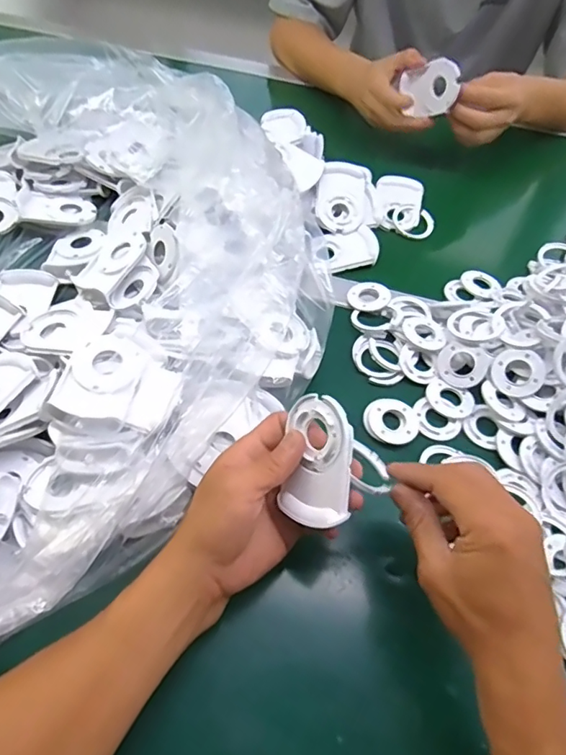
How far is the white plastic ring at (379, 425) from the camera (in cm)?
44.7
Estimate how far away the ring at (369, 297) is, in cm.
52.7
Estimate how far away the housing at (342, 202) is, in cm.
59.2
